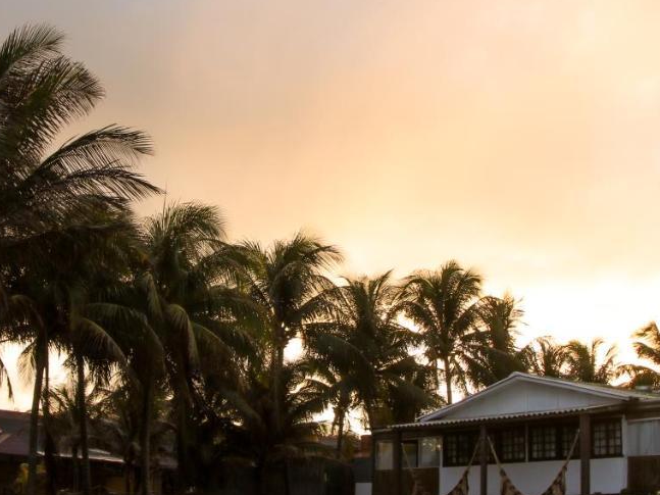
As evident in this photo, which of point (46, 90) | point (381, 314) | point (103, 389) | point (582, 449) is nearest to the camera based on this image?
point (46, 90)

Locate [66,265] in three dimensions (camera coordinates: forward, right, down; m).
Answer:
(22.87, -5.41, 0.38)

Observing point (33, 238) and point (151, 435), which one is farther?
point (151, 435)

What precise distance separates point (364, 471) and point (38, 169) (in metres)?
16.5

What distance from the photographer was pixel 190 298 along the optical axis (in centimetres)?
2961

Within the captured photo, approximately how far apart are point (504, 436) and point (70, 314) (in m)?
11.4

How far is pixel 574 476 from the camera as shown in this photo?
87.5 ft

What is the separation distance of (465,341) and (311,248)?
26.4 ft

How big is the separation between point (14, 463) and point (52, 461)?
12.4 metres

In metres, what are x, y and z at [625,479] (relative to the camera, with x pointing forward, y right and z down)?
(25.30, 6.49, 5.10)

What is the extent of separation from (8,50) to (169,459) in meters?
23.8

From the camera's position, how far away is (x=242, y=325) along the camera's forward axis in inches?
1190

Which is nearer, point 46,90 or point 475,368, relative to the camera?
point 46,90

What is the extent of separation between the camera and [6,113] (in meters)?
20.2

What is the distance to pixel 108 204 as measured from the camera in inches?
856

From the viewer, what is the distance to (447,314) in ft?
124

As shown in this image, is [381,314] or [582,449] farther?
[381,314]

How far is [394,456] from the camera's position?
2999 centimetres

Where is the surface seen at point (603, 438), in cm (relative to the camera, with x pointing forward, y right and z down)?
(2643, 627, 439)

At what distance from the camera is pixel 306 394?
33242 millimetres

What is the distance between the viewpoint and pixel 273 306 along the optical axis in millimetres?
32743

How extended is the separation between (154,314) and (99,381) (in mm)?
2258

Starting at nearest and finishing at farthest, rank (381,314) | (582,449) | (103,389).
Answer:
(582,449) < (103,389) < (381,314)
